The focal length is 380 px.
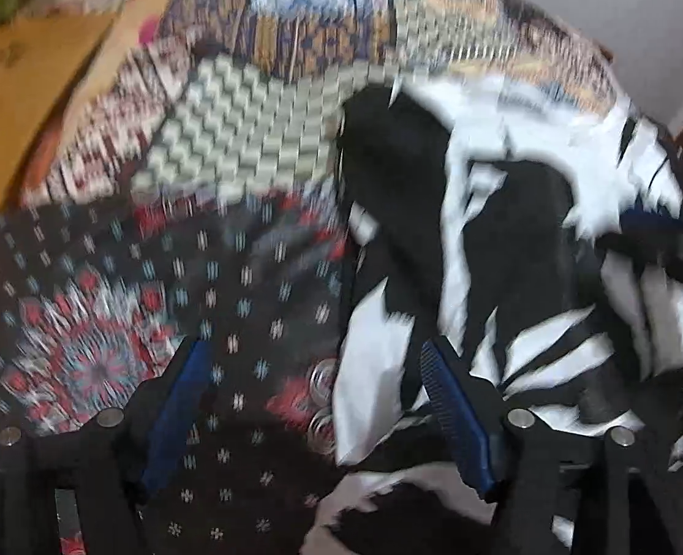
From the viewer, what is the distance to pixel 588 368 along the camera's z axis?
6.12 inches

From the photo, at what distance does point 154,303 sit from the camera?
0.557 ft

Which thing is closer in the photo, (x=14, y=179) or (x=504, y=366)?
(x=504, y=366)

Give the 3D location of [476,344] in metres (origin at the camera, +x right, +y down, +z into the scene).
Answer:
(0.060, 0.030, 0.158)

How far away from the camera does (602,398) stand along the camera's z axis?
0.472ft

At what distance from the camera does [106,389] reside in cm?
14.4

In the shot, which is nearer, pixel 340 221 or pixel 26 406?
pixel 26 406

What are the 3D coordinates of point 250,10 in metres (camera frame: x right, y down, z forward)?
(-0.102, -0.310, 0.350)

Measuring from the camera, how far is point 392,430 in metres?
0.143

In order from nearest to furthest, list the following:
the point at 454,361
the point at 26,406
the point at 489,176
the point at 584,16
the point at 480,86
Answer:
the point at 454,361, the point at 26,406, the point at 489,176, the point at 480,86, the point at 584,16

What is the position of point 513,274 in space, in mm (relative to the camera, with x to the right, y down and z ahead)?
(85, 0, 173)

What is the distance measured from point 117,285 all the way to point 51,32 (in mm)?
496

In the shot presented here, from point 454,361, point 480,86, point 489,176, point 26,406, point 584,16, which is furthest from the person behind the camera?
point 584,16

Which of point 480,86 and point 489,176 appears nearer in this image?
point 489,176

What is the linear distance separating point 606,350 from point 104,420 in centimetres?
21.5

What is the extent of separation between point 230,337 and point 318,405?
5.3cm

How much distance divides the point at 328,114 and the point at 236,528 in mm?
296

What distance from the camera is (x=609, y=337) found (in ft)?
0.544

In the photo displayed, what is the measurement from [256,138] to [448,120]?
151mm

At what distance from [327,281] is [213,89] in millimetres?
229

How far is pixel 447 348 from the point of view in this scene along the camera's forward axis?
0.355 feet

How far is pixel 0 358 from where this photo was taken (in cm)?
12.6

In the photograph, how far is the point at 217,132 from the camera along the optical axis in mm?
284
